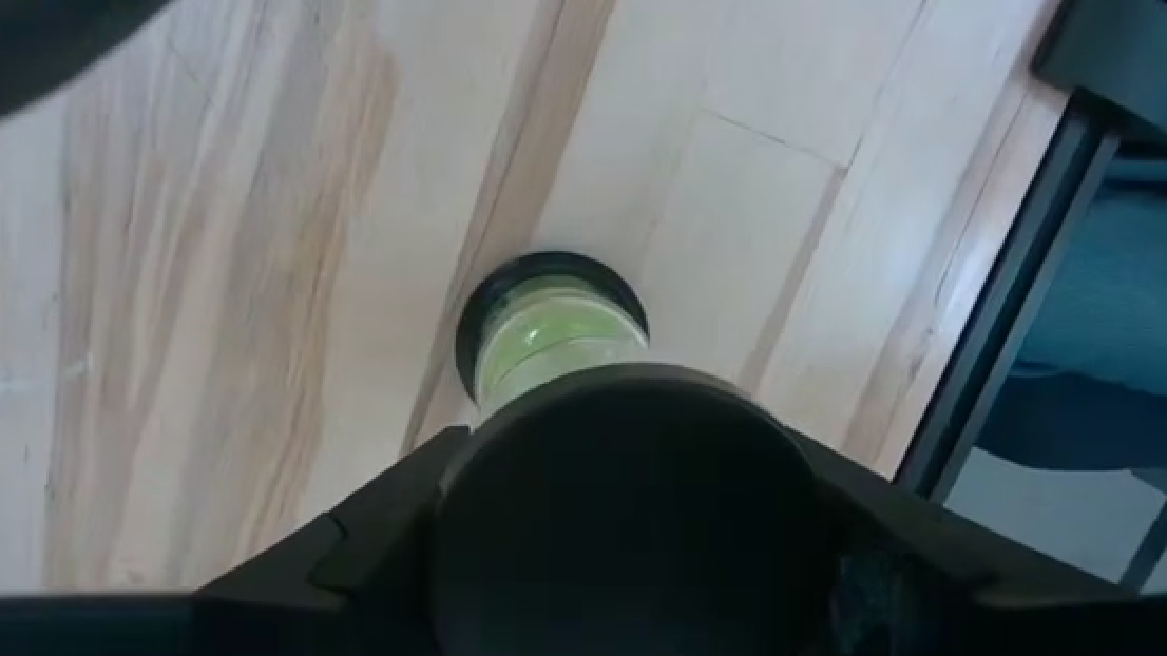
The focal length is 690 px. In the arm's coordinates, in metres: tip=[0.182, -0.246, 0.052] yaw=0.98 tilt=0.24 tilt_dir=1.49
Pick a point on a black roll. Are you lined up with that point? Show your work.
Black roll: pixel (617, 526)
Where the gripper would land: (616, 450)
Gap right in the picture ≈ -0.010 m
Gap up in the picture ≈ 0.006 m, ignoring height (the point only appears below the landing spot because of the viewpoint)
Picture right, in the arm's axes = (cos(yaw), sin(yaw)) = (cos(0.98), sin(0.98)) = (0.557, 0.830)
Picture up, in the arm's axes = (-sin(yaw), cos(yaw)) = (-0.830, 0.557)
Move = gap right × picture right + gap up × picture up = -0.010 × (0.557, 0.830) + 0.006 × (-0.830, 0.557) = (-0.011, -0.005) m
New position = tip + move = (0.182, -0.246) + (-0.011, -0.005) = (0.171, -0.251) m
Distance to move = √((-0.011)² + (-0.005)²) = 0.012 m
Lined up (within 0.02 m)? 0.012 < 0.02, so yes
